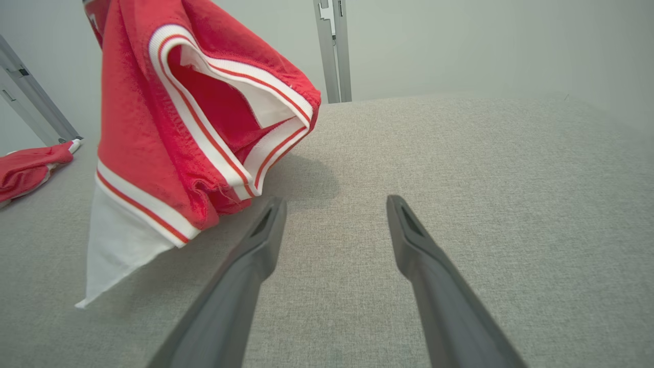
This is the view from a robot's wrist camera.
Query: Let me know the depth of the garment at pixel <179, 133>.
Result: 173 mm.
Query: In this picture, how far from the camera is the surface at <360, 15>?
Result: 636 mm.
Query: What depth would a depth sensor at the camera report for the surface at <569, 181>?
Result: 253 mm.
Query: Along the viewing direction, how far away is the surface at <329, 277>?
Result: 213 mm.
